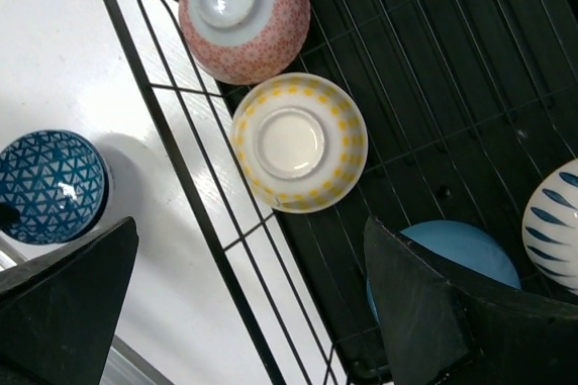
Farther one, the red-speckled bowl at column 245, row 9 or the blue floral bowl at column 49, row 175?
The blue floral bowl
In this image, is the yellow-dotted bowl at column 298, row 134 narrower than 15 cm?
Yes
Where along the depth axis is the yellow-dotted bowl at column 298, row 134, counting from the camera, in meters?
0.301 m
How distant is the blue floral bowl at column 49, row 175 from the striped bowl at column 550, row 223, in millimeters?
462 mm
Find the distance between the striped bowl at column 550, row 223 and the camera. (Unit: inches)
11.0 in
